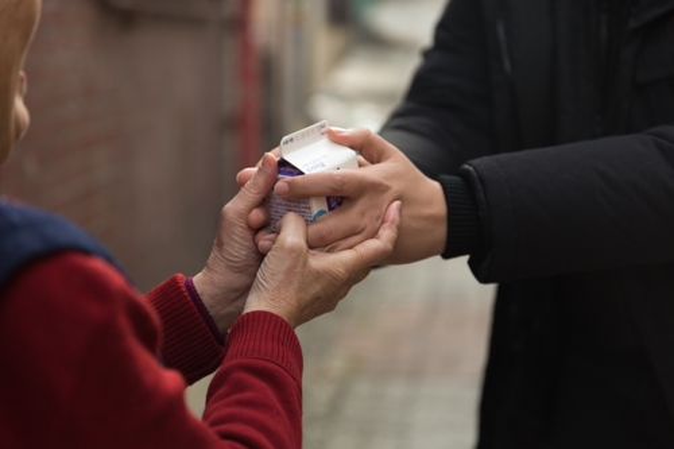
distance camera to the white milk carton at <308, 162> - 0.96 m.
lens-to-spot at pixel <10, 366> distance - 0.69 m.
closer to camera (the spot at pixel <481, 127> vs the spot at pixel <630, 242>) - The spot at pixel <630, 242>.
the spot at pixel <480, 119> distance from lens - 1.13 m.
